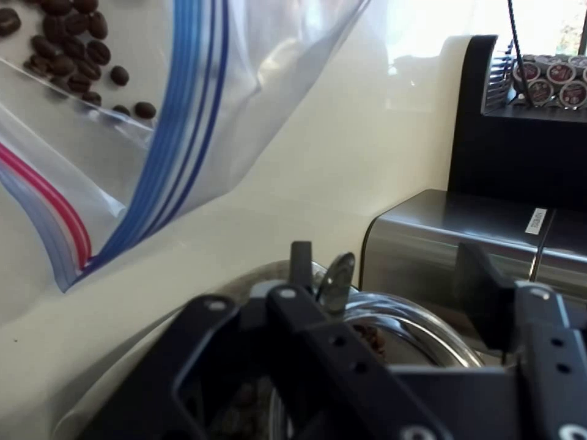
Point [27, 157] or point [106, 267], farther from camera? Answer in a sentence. Of point [27, 157] and point [106, 267], the camera is farther from point [106, 267].
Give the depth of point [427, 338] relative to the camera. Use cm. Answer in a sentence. Along the camera's viewing axis, point [427, 338] is 22.1 centimetres out.
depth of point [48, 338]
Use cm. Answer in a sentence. The estimated depth of point [48, 338] from the camera is 20.5 centimetres.
